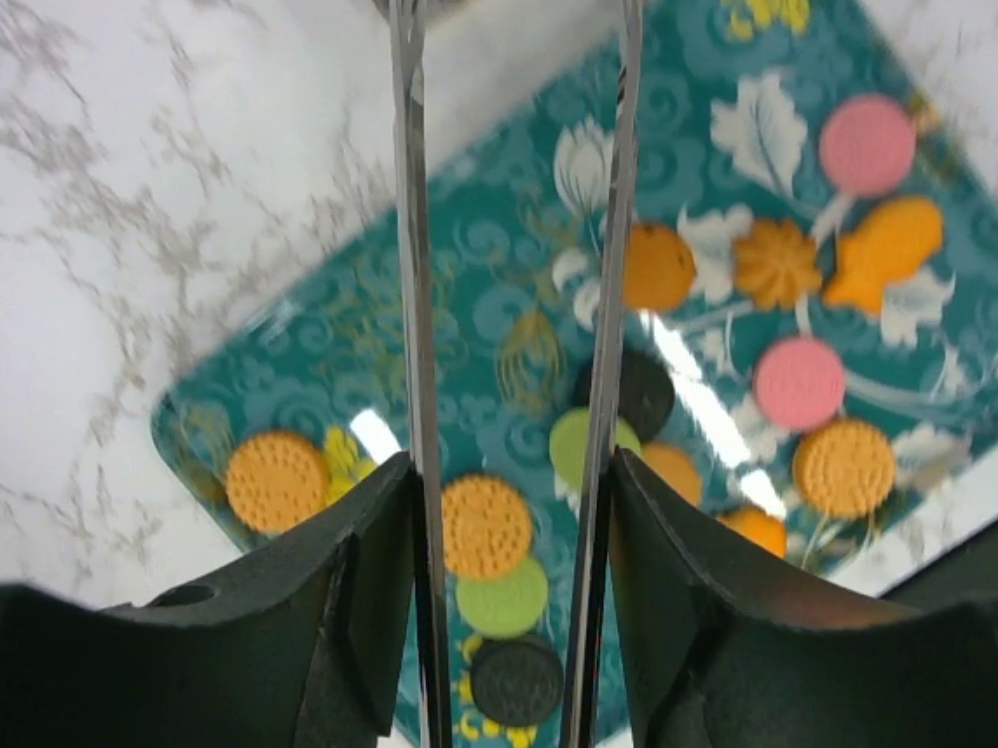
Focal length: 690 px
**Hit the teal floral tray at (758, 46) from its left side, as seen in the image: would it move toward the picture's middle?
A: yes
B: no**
B: no

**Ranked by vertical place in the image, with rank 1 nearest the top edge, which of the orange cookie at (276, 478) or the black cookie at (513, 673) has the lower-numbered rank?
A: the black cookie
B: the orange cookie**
B: the orange cookie

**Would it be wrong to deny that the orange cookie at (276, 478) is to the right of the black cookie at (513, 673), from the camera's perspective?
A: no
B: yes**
A: no

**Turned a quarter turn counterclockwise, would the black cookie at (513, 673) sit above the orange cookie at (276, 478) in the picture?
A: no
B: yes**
B: yes

